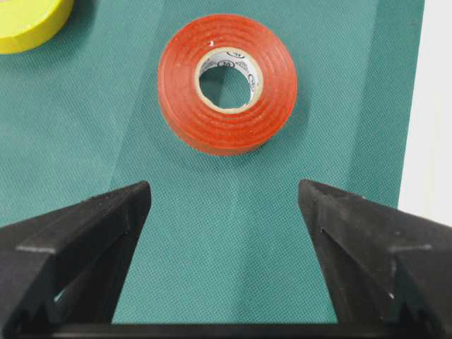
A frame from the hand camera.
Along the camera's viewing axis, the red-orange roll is 9.6 in out.
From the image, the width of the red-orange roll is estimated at 2.9 in.
